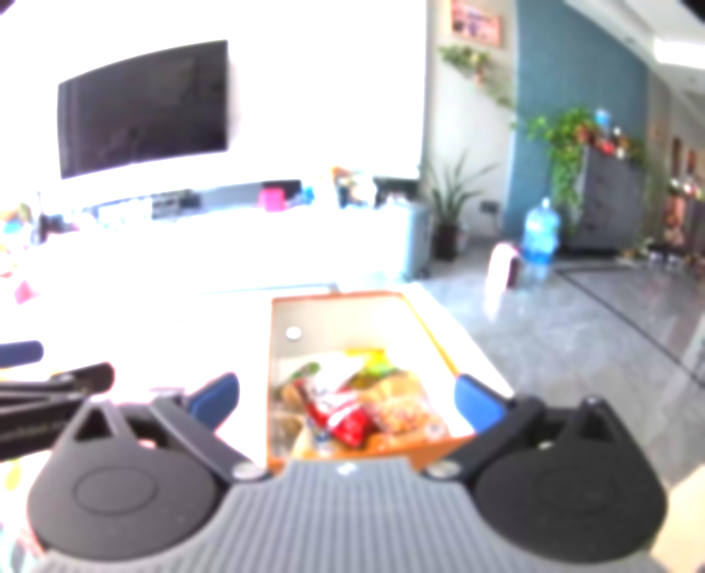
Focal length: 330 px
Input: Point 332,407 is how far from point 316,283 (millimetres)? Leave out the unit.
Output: 1399
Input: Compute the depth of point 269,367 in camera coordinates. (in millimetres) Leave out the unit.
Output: 366
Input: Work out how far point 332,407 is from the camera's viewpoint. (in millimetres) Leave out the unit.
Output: 383
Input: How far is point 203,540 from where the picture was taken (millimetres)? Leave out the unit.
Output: 36
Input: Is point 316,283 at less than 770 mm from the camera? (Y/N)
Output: N
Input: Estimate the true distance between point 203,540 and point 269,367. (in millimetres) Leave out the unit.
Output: 340
